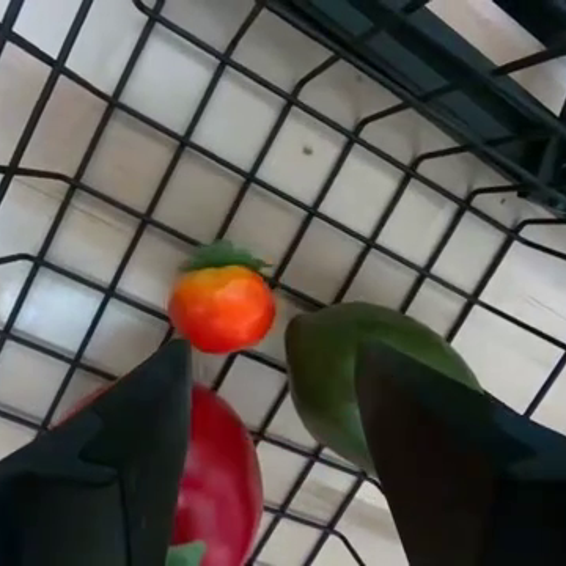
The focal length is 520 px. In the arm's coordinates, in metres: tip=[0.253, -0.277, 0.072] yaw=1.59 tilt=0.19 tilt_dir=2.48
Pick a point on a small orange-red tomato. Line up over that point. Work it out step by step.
Small orange-red tomato: at (220, 304)
Spot straight below the gripper: (252, 308)
Offset right in the image ≈ -0.010 m
Offset up in the image ≈ 0.001 m
Image right, in the arm's axes = (cos(yaw), sin(yaw)) = (cos(1.59), sin(1.59)) = (-0.019, 1.000)
Image up, in the arm's axes = (-sin(yaw), cos(yaw)) = (-1.000, -0.019)
Move = offset right × image right + offset up × image up = -0.010 × (-0.019, 1.000) + 0.001 × (-1.000, -0.019) = (-0.001, -0.010) m
New position = tip + move = (0.253, -0.277) + (-0.001, -0.010) = (0.252, -0.287) m
Distance to move = √((-0.001)² + (-0.010)²) = 0.010 m
Lined up already (within 0.02 m)? 0.010 < 0.02, so yes
